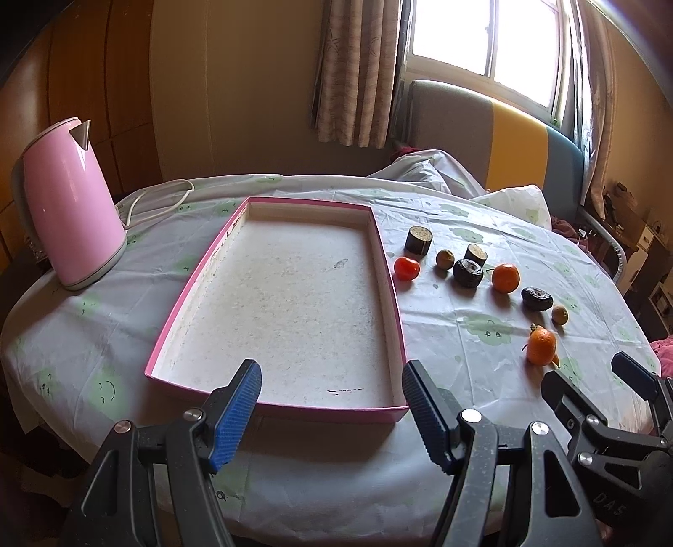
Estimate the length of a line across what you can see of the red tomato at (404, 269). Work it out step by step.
Real size ≈ 3.1 cm
Endpoints: (393, 265), (418, 274)
Apparent size = √((418 − 393)² + (274 − 265)²) = 27 px
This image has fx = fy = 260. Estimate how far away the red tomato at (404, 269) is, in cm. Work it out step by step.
Depth = focal length × real size / apparent size = 260 × 3.1 / 27 = 29.9 cm
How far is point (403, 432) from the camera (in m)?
0.164
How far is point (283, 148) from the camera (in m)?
1.194
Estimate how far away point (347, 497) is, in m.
0.130
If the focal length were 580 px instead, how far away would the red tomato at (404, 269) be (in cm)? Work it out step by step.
Depth = focal length × real size / apparent size = 580 × 3.1 / 27 = 66.6 cm
